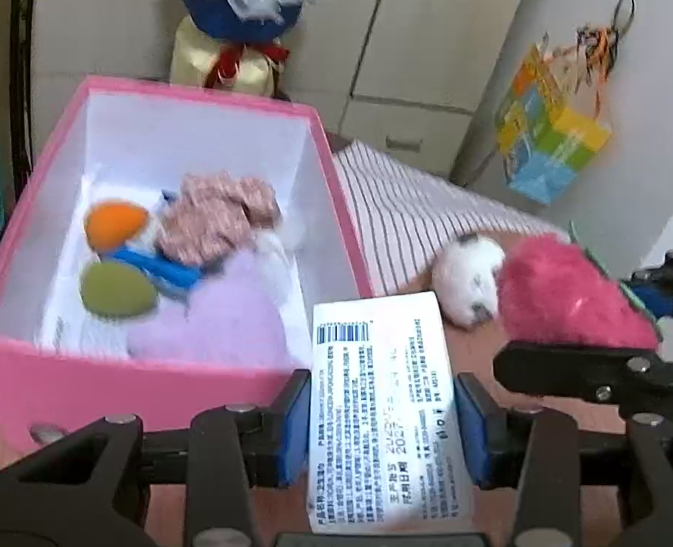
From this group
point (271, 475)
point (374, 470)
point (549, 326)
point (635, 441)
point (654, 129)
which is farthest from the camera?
point (654, 129)

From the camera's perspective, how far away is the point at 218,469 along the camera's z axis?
82 mm

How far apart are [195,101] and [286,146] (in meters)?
0.090

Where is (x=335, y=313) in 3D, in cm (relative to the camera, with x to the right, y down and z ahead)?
(0.0, 1.2, 16.3)

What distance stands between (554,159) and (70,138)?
0.798 metres

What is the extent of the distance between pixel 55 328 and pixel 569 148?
84.2 cm

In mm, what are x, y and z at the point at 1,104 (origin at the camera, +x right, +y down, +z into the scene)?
(-833, -401, 1123)

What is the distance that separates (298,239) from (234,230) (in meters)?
0.070

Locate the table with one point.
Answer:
[486,364]

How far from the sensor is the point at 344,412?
5.42 inches

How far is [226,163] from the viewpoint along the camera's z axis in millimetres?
473

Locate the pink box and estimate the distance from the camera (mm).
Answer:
(131, 383), 227 mm

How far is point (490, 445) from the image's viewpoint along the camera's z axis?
0.106m

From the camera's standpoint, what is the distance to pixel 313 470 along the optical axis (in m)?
0.128

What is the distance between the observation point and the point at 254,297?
36.2 centimetres

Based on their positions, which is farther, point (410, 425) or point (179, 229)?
point (179, 229)

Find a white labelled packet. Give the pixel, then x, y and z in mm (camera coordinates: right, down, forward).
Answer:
(385, 413), at (12, 35, 136)

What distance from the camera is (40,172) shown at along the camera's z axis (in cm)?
29.8

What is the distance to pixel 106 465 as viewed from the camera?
0.079 metres

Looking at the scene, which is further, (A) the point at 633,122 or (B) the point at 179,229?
(A) the point at 633,122
